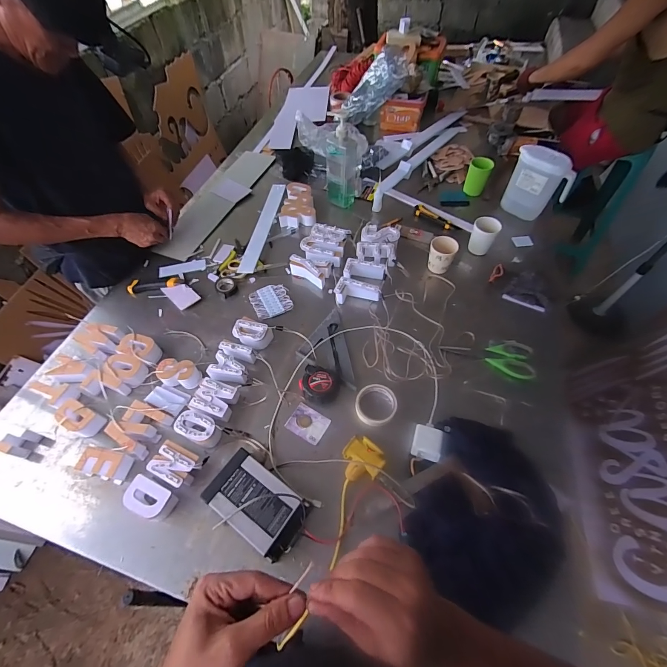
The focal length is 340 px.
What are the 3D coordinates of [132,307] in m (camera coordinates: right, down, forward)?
(-0.552, -0.071, 0.924)

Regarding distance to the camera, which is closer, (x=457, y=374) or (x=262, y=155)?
(x=457, y=374)

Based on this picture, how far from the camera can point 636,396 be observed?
1248mm

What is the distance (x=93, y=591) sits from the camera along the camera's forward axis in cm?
122.4

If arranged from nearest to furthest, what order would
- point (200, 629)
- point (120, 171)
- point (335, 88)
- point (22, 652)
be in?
1. point (200, 629)
2. point (120, 171)
3. point (22, 652)
4. point (335, 88)

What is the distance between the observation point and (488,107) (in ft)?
5.31

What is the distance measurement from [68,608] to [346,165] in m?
1.80

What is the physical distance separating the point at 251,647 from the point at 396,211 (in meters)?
1.17

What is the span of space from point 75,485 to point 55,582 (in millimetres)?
950

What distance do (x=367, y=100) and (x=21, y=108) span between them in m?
1.12

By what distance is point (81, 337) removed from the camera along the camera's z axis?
83.7cm

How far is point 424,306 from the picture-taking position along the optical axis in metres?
0.91

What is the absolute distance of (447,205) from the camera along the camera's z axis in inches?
47.73

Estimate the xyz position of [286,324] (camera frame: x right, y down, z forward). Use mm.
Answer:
(-127, -25, 919)

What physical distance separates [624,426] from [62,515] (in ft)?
5.57

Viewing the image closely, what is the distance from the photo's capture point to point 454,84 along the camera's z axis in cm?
173.8

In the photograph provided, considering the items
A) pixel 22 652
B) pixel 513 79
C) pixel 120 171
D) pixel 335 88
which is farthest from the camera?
pixel 513 79

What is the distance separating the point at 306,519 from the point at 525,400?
535 millimetres

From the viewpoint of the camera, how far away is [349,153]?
3.455ft

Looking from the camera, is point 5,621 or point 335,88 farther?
point 335,88

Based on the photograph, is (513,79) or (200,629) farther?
(513,79)

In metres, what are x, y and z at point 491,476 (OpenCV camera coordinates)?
(0.293, 0.266, 0.625)

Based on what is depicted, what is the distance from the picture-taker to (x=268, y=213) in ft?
3.67
